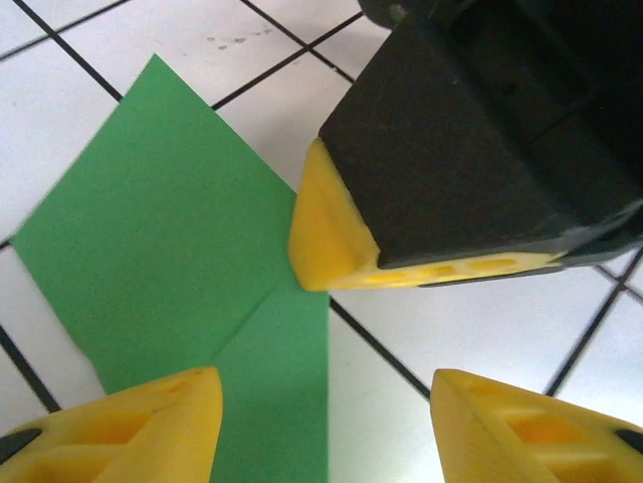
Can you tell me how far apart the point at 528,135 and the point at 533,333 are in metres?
0.119

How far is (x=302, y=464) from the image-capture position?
139 millimetres

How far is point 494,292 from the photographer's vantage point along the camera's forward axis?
17.2 centimetres

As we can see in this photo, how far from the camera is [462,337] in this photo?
0.163m

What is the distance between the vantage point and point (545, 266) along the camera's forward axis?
9.5cm

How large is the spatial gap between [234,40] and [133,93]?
6.6cm

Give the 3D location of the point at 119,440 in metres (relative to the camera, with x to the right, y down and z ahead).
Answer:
(-0.037, 0.036, 0.073)

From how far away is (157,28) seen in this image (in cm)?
22.7

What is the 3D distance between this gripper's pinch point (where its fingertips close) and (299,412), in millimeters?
60

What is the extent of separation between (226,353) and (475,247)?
111mm

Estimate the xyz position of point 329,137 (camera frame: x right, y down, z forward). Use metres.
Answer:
(0.002, -0.025, 0.092)

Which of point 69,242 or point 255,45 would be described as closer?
point 69,242

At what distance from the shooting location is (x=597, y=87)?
0.068 metres

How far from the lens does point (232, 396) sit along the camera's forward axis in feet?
0.480

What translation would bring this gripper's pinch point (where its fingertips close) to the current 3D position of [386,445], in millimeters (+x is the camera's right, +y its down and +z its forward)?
(23, 39, 50)

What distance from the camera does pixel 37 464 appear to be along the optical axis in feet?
0.185

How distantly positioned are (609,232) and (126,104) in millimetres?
210

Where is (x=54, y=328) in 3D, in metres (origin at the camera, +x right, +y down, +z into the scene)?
(-0.103, 0.033, 0.153)

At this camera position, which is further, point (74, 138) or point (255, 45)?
point (255, 45)

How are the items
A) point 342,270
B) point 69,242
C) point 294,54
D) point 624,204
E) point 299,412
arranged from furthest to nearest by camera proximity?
point 294,54, point 69,242, point 299,412, point 342,270, point 624,204

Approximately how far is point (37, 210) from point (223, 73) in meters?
0.114

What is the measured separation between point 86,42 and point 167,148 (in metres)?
0.090

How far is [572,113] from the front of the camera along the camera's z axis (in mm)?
71

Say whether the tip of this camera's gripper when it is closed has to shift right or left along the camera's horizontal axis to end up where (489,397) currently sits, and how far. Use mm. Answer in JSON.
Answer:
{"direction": "right", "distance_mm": 31}

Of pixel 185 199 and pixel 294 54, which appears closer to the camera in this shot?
pixel 185 199

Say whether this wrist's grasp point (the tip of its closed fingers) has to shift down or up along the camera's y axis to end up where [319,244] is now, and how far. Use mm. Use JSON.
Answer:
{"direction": "up", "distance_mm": 34}

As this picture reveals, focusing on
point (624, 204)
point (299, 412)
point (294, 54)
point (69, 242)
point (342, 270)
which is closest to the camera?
point (624, 204)
